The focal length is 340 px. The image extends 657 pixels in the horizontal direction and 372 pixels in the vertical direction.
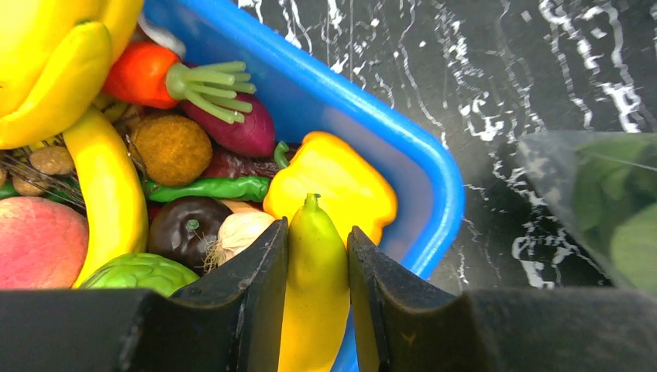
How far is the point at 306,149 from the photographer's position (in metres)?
0.209

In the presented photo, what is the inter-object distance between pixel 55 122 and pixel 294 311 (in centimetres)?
15.7

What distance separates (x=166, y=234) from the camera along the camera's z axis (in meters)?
0.220

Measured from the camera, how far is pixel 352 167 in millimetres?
212

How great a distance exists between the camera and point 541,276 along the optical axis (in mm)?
301

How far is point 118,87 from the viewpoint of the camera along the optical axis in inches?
8.30

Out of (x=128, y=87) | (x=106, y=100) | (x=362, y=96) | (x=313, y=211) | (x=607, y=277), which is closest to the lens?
(x=313, y=211)

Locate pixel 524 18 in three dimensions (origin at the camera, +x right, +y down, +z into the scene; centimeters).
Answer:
(19.0, -16.1, 31.1)

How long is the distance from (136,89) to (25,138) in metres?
0.065

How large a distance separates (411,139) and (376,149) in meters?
0.024

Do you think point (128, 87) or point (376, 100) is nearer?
point (376, 100)

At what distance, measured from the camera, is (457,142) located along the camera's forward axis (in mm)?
306

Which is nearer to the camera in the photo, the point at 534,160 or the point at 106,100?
the point at 106,100

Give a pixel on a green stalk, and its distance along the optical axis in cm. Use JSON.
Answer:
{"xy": [179, 81], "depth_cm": 21.3}

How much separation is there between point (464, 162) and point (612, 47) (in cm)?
17.8

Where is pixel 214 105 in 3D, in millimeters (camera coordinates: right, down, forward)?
(-70, -54, 217)

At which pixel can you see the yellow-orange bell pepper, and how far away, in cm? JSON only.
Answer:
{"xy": [342, 174], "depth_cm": 21.0}

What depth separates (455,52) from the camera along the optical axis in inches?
12.21

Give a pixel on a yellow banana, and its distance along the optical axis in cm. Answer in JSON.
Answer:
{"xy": [314, 298], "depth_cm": 13.1}

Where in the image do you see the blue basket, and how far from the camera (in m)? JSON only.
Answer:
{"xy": [403, 151], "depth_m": 0.185}

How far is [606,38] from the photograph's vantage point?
12.20 inches
